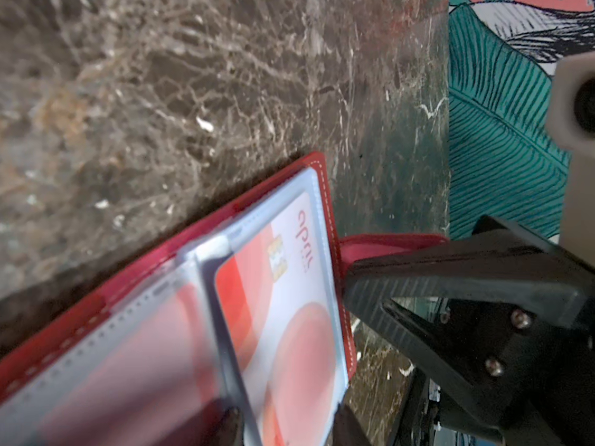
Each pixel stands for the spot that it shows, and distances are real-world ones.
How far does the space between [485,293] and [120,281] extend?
121 millimetres

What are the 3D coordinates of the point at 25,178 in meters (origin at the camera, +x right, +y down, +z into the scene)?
(-0.046, -0.007, 0.058)

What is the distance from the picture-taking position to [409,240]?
0.16 m

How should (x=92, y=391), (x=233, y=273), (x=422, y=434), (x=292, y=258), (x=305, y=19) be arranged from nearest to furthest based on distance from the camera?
(x=92, y=391), (x=233, y=273), (x=292, y=258), (x=305, y=19), (x=422, y=434)

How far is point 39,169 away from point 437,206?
43.6cm

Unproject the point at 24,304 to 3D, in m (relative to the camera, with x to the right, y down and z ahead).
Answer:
(-0.046, 0.013, 0.058)

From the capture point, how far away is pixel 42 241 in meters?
0.06

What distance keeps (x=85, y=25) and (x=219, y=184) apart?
0.05 metres

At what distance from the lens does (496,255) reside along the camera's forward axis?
143mm

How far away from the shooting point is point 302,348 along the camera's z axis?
0.12 meters

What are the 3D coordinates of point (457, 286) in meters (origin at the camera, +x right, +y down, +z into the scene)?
(0.059, 0.022, 0.134)

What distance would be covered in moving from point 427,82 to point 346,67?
0.745ft

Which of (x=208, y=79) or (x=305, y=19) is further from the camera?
(x=305, y=19)

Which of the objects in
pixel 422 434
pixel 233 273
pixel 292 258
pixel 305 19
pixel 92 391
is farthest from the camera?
pixel 422 434

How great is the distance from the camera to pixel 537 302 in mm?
128

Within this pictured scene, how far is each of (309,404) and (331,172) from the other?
92 millimetres

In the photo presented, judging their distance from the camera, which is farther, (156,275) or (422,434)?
(422,434)

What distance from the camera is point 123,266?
0.07 meters

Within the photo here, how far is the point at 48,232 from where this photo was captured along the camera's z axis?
0.200 feet

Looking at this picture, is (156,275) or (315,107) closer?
(156,275)

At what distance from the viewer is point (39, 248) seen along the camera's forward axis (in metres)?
0.06

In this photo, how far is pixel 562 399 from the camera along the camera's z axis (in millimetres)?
136
